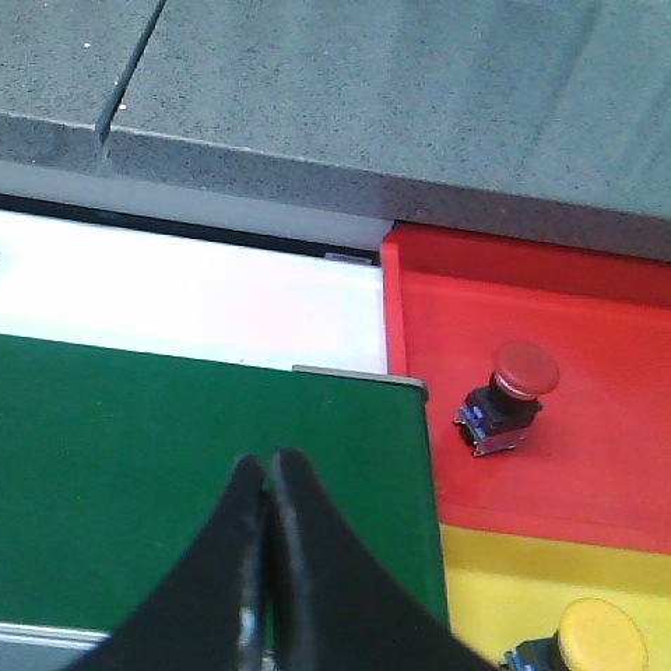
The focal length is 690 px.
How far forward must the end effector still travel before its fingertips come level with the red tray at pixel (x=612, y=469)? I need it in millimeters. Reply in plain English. In the pointing direction, the distance still to close between the jaws and the red tray at pixel (x=612, y=469) is 291 mm.
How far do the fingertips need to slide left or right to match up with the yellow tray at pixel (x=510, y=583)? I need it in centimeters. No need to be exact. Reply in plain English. Compared with the fingertips, the yellow tray at pixel (x=510, y=583) sits off to the side by 13 cm to the right.
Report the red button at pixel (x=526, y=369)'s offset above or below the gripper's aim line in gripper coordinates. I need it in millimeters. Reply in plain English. For the arm to point straight at the red button at pixel (x=526, y=369), its up/down shift in the gripper's own frame is 96 mm down.
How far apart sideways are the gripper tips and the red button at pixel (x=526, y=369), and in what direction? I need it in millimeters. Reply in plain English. The side offset from the fingertips to the red button at pixel (x=526, y=369) works out to 145 mm to the right.
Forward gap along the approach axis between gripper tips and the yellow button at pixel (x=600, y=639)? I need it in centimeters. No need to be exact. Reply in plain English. Counting only the direction the gripper points, the yellow button at pixel (x=600, y=639) is ahead of the jaw tips by 14 cm.
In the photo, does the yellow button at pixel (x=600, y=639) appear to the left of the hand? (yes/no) No
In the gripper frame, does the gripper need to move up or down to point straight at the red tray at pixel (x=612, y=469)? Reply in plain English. To aim directly at the red tray at pixel (x=612, y=469), the end effector must shift, in its own frame, down.
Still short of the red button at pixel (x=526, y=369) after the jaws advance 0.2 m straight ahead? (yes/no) Yes
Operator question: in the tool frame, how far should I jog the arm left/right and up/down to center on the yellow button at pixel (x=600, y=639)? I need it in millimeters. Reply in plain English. In the tool frame, pointing the fingers straight at the yellow button at pixel (x=600, y=639) calls for a shift of 141 mm to the right and 164 mm down.
